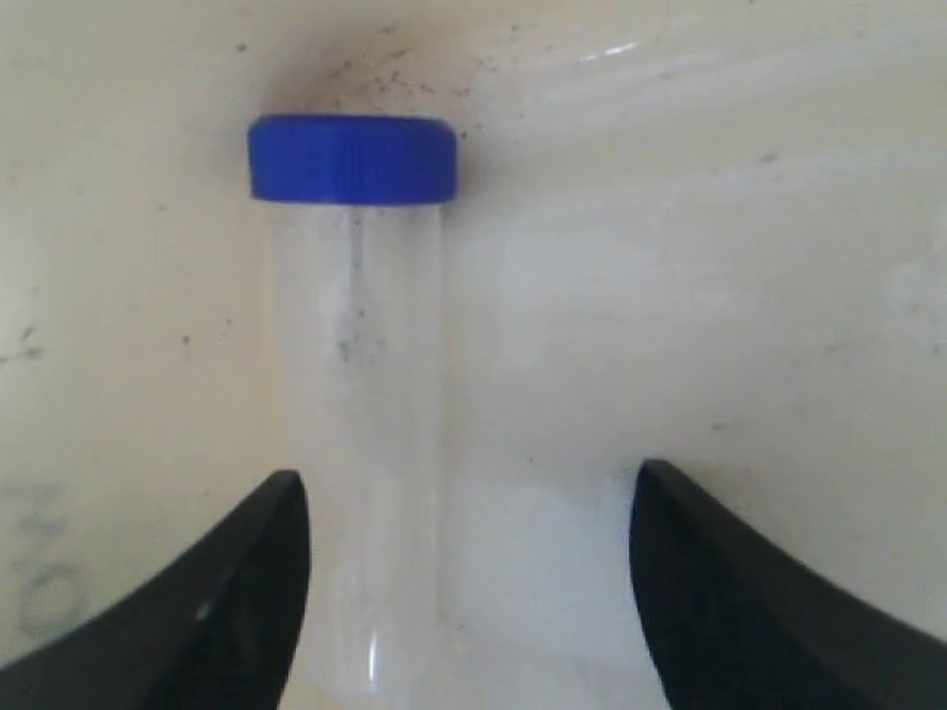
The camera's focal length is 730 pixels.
How much lateral travel brings the tool tip in line with the blue cap seen at (354, 161)?
Left: 1.6 cm.
For the blue cap seen at (354, 161), give the up-or-down offset from the gripper's boresight in the wrist image.
Up: 5.7 cm.
How far ahead along the tool axis is the blue cap seen at (354, 161) from the TCP?
0.5 cm.
